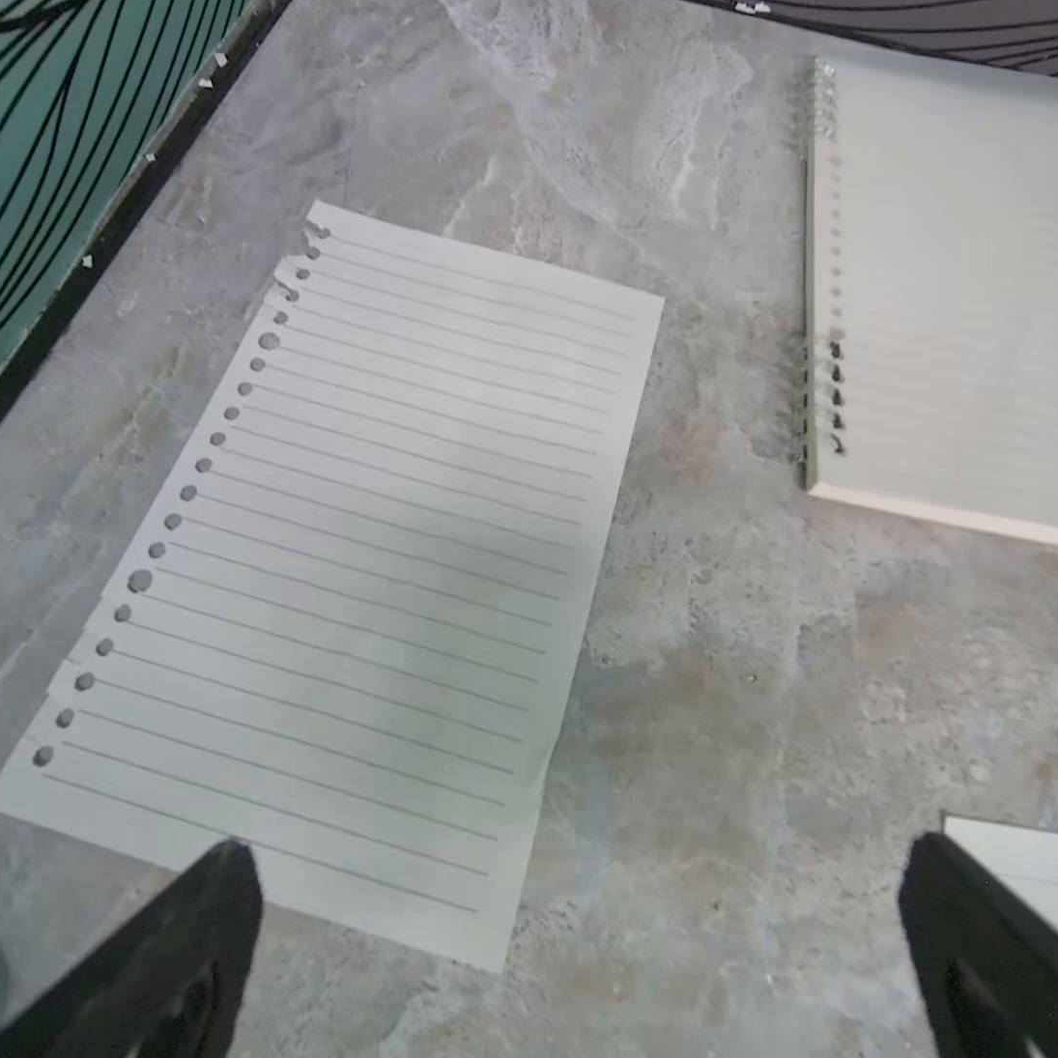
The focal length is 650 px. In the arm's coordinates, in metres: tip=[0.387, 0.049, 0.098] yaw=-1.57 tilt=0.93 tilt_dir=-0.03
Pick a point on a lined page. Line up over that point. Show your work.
Lined page: pixel (357, 563)
Where the gripper would land: (564, 844)
Offset right in the picture ≈ -0.068 m
Offset up in the picture ≈ 0.076 m
Picture right, in the arm's axes = (cos(yaw), sin(yaw)) = (cos(-1.57), sin(-1.57)) = (0.001, -1.000)
Picture up, in the arm's axes = (-sin(yaw), cos(yaw)) = (1.000, 0.001)
Move = offset right · picture right + offset up · picture up = -0.068 · (0.001, -1.000) + 0.076 · (1.000, 0.001) = (0.076, 0.068) m
Target = tip + move = (0.387, 0.049) + (0.076, 0.068) = (0.463, 0.117) m
Length of the move = √(0.076² + 0.068²) = 0.102 m
Lined up before the move (within 0.02 m)? 0.102 ≥ 0.02, so no
